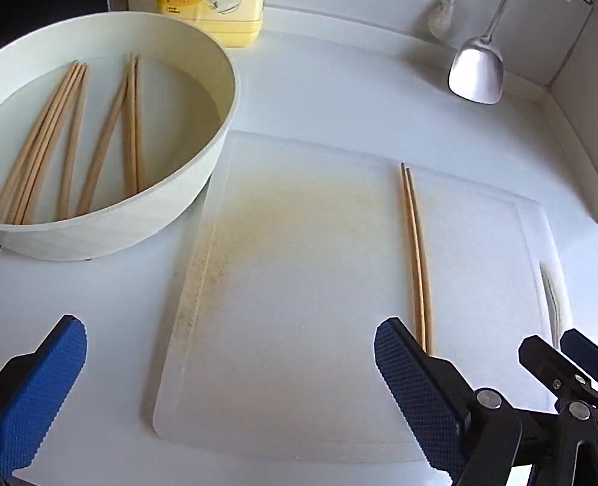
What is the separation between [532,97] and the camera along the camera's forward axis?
553 millimetres

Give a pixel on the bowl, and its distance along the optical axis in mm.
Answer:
[86,199], 252 mm

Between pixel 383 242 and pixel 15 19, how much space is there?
0.563 metres

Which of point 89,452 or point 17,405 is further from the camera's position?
point 89,452

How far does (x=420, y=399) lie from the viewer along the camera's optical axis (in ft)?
0.280

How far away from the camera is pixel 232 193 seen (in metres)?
0.303

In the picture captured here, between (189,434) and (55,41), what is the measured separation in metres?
0.413

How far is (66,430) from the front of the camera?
18.9cm

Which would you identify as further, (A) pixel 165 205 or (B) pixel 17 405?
(A) pixel 165 205

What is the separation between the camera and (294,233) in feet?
0.968

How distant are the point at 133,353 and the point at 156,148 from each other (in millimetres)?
175

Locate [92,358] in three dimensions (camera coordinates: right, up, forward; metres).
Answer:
(-0.139, -0.084, 0.219)

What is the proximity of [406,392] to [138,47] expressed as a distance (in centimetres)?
41.7

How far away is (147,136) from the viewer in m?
0.300

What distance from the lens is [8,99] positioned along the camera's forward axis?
0.289 meters

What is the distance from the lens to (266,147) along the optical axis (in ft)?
1.107

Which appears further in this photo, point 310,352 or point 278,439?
point 310,352

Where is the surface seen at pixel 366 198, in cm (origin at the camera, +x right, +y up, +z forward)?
(6.1, 4.0, 32.9)
